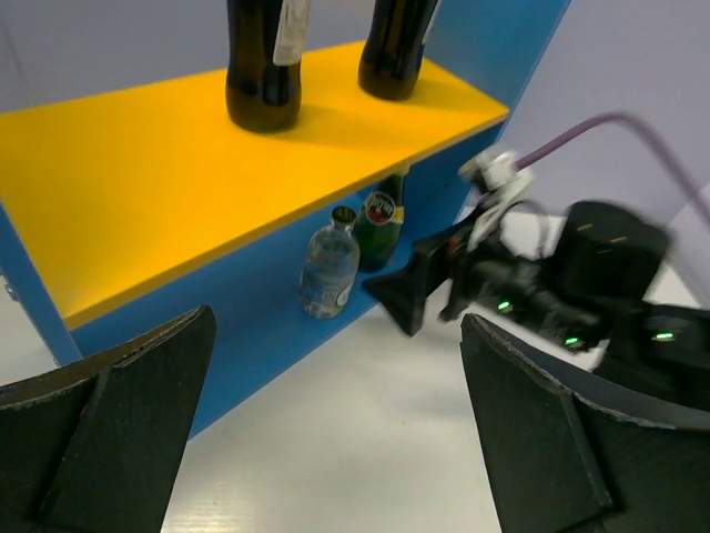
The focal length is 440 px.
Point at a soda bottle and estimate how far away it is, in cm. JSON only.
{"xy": [267, 28], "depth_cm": 30.9}
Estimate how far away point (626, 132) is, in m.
0.748
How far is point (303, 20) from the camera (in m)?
0.317
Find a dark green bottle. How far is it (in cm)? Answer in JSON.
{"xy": [381, 219], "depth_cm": 57.5}
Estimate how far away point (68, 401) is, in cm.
7.5
